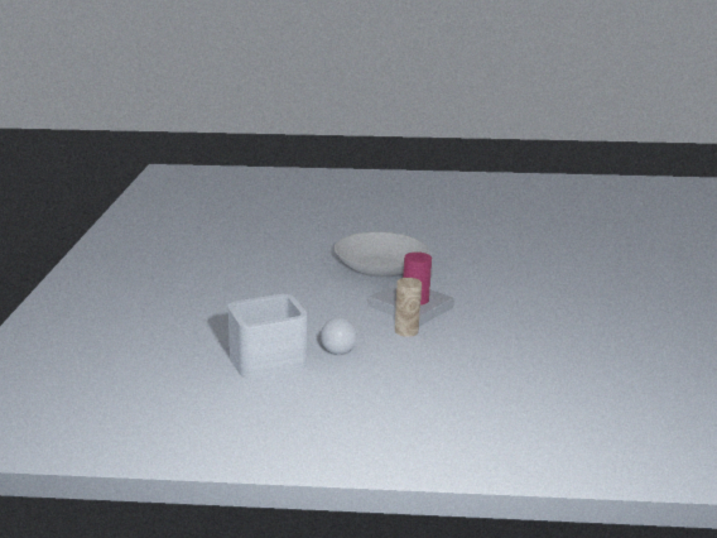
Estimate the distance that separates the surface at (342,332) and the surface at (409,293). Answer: 10cm
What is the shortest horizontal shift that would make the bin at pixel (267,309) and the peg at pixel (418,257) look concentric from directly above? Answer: 23cm
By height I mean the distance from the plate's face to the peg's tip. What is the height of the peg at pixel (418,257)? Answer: 6cm
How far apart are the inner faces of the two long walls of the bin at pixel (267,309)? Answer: 5cm
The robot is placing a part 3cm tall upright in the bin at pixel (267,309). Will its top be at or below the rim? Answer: yes
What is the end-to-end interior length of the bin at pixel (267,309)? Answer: 7cm
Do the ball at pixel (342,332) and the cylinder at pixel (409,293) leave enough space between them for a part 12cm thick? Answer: no
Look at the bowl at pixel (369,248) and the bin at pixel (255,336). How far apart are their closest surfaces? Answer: 20cm
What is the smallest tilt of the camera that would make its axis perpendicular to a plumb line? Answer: 23°
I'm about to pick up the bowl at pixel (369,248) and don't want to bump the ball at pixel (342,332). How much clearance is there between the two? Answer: 17cm
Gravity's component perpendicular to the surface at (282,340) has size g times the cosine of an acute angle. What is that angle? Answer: 90°
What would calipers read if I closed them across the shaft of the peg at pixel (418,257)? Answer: 4cm
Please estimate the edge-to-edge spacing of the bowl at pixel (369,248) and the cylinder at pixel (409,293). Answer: 12cm
